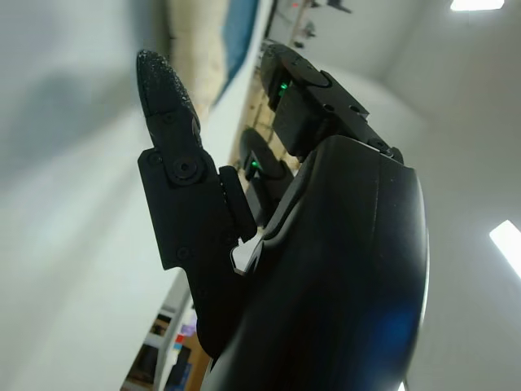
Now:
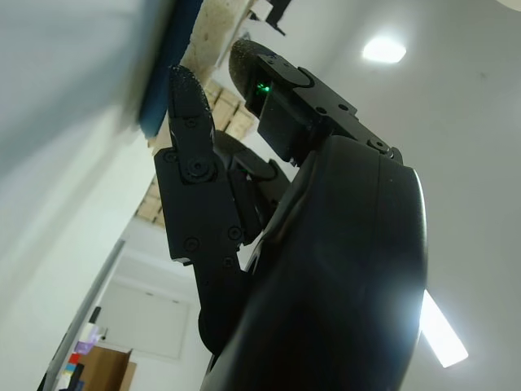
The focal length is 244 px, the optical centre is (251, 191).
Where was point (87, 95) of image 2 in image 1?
[101, 94]
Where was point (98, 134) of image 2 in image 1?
[126, 126]
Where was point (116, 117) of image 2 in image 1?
[140, 112]
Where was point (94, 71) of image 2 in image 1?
[100, 76]
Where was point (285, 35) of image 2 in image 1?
[351, 12]
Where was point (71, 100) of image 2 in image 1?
[87, 98]
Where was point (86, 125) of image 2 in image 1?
[110, 118]
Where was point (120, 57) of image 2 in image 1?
[121, 63]
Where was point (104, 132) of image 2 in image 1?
[131, 124]
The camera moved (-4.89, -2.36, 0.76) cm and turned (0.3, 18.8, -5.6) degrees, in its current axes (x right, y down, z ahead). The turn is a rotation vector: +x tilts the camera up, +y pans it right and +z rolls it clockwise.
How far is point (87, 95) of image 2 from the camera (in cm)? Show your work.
Same point in image 1: (101, 94)
Lens distortion: small
Corrected for the turn = (101, 94) rotated by (-0.3, -18.8, 5.6) degrees = (-27, 41)
Shift in x = -27 - 87 = -114 px
Pixels from centre = -27 - 251 = -278 px
Depth = (focal length * move right - pixels from centre * move ahead) / shift = (244 * (-4.89) - (-278) * 0.76) / (-114) = (-1193.16 - (-211.28)) / (-114) = -981.88 / (-114) = 8.6 cm
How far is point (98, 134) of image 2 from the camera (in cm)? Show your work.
Same point in image 1: (126, 126)
Lens distortion: small
Corrected for the turn = (126, 126) rotated by (-0.3, -18.8, 5.6) degrees = (10, 90)
Shift in x = 10 - 98 = -88 px
Pixels from centre = 10 - 251 = -241 px
Depth = (focal length * move right - pixels from centre * move ahead) / shift = (244 * (-4.89) - (-241) * 0.76) / (-88) = (-1193.16 - (-183.16)) / (-88) = -1010 / (-88) = 11.5 cm
